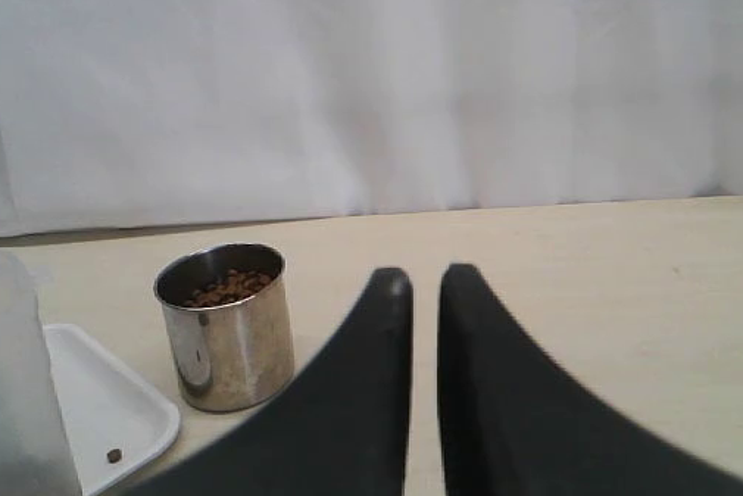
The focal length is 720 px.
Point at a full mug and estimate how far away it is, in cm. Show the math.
Position in the image: (225, 328)
Edges: (171, 344), (289, 312)
Apparent span = sqrt((289 - 171)^2 + (344 - 312)^2) = 122 px
Actual span ≈ 7.6 cm
Distance = focal length * actual span / apparent span = 720 * 7.6 / 122 = 44.9 cm
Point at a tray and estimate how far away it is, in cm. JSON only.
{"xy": [108, 398], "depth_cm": 48.8}
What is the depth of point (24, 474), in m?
0.297
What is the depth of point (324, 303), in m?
0.591
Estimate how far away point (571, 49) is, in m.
0.693
